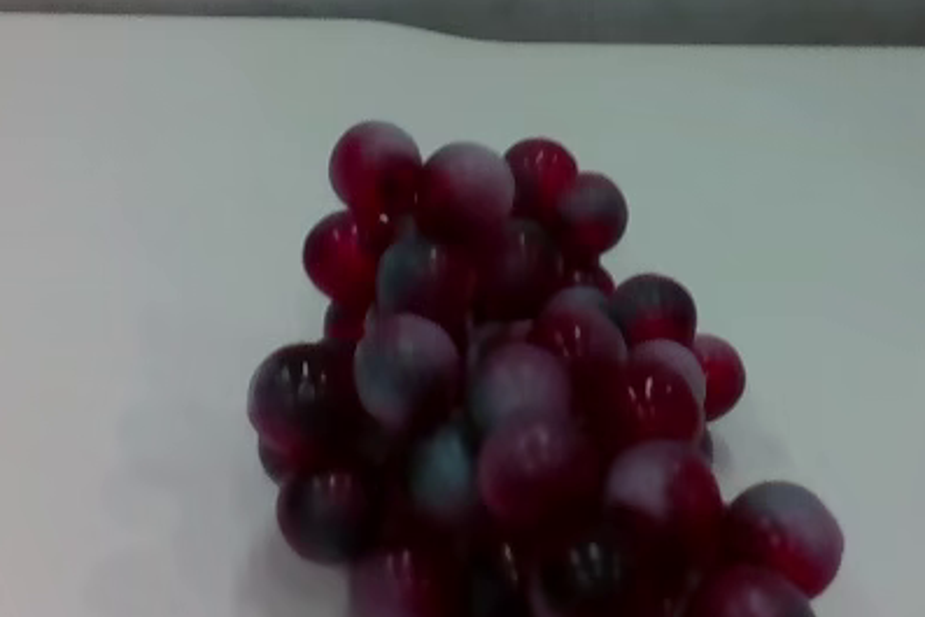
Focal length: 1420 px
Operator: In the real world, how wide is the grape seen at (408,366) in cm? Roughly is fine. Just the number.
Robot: 2
